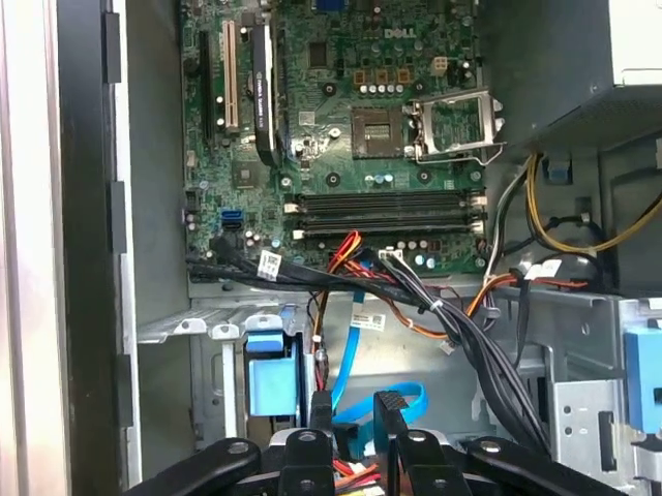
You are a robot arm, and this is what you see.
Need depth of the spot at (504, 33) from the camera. 310 millimetres from the camera.
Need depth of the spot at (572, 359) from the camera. 231 millimetres from the camera.
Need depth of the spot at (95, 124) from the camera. 174 millimetres from the camera.
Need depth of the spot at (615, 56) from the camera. 203 millimetres from the camera.
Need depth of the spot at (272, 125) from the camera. 268 millimetres from the camera.
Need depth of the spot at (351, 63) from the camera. 340 millimetres from the camera.
